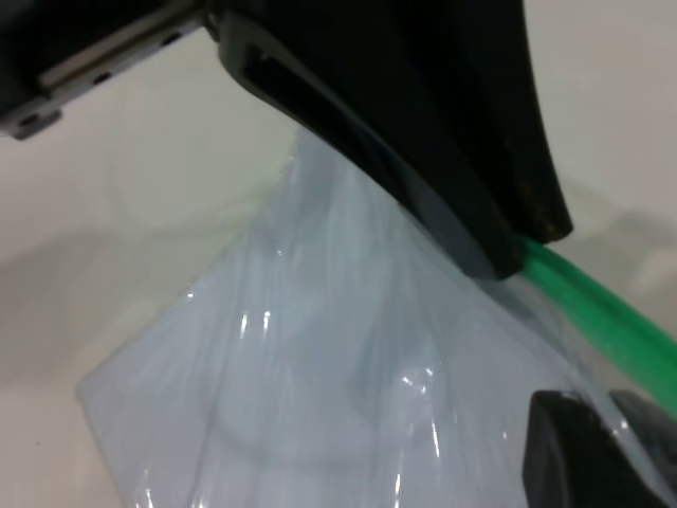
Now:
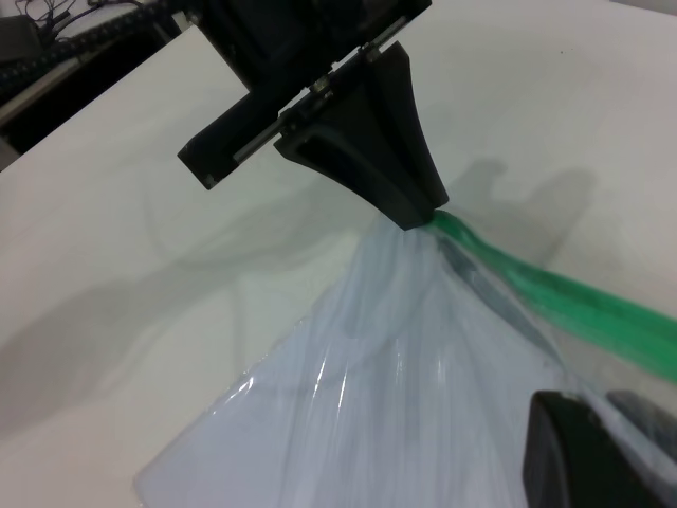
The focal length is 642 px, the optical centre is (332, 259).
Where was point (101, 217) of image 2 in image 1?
[110, 109]
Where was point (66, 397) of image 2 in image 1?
[75, 298]
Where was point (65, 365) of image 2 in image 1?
[74, 265]
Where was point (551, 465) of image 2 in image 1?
on the gripper
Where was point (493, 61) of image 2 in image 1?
out of view
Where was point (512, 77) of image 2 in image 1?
out of view
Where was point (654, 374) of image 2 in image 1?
out of view
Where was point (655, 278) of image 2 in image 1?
out of view
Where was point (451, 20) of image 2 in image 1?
out of view
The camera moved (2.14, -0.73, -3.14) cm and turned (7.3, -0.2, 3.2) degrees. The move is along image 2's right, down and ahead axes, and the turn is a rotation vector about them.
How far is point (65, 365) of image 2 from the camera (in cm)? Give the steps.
Match in image 1: (74, 265)
Lens distortion: small
Without the rotation = (74, 265) rotated by (-7.3, 0.2, -3.2) degrees = (77, 362)
Disparity in x = 77 - 65 = 12 px
Pixels from centre = 77 - 332 = -255 px
Depth = (focal length × move right - pixels from centre × move ahead) / disparity = (642 × 2.14 - (-255) × (-3.14)) / 12 = (1373.88 - 800.7) / 12 = 573.18 / 12 = 47.8 cm
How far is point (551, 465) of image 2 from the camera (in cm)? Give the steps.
Match in image 1: it moves with the camera, so can't triangulate
Estimated depth ≈ 9.8 cm
